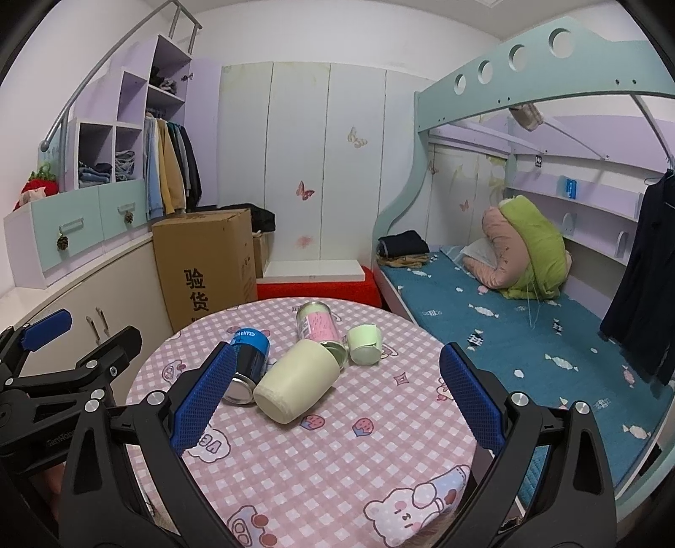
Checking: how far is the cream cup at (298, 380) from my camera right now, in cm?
approximately 30.0 cm
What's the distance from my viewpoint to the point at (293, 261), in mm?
approximately 1891 mm
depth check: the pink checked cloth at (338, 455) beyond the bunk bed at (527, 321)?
no
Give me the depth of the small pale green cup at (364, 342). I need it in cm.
approximately 40.1 cm
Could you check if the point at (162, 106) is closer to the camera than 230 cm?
yes
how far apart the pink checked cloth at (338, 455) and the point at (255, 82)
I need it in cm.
approximately 202.3 cm
